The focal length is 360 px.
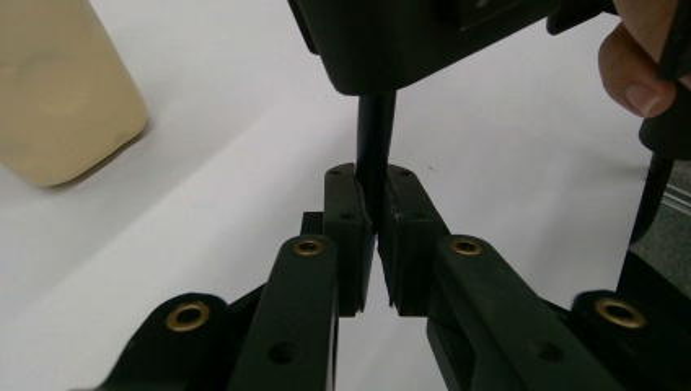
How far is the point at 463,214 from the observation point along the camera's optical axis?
0.218 metres

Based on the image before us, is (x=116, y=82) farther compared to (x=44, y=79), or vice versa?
(x=116, y=82)

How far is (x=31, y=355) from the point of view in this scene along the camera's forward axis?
166 mm

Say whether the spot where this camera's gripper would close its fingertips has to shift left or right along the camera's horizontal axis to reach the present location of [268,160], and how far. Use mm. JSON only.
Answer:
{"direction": "left", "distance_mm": 56}

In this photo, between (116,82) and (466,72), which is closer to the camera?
(116,82)

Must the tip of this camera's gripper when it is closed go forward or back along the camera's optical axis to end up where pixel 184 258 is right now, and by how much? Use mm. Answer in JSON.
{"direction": "forward", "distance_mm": 88}

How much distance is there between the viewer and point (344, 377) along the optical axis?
16.5 centimetres

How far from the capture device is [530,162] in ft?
0.799

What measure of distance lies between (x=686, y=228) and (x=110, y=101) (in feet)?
4.724

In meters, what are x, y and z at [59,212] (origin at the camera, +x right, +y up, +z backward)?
(-0.170, -0.010, -0.209)

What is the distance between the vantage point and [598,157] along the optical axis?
24.8cm

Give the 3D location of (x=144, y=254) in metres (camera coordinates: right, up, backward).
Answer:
(-0.112, -0.033, -0.195)

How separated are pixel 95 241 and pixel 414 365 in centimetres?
18.6

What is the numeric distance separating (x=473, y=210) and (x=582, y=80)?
0.178 metres

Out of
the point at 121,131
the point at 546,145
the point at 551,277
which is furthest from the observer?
the point at 546,145

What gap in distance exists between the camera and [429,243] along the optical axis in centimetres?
8.1

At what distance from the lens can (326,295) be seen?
0.061 meters

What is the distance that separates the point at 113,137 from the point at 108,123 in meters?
0.011

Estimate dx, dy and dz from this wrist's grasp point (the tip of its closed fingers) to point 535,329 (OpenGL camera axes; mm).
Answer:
(23, -25, 56)

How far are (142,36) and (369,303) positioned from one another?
30.1 centimetres

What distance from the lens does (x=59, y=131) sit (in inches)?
7.62

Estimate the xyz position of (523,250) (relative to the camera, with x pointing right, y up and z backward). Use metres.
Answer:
(0.104, -0.032, -0.206)

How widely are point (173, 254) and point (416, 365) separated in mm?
141

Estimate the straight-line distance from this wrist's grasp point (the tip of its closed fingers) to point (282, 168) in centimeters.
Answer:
13.4

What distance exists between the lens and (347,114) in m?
0.263

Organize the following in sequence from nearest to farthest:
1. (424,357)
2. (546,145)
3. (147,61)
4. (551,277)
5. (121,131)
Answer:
(424,357) → (551,277) → (121,131) → (546,145) → (147,61)

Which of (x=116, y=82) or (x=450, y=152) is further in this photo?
(x=450, y=152)
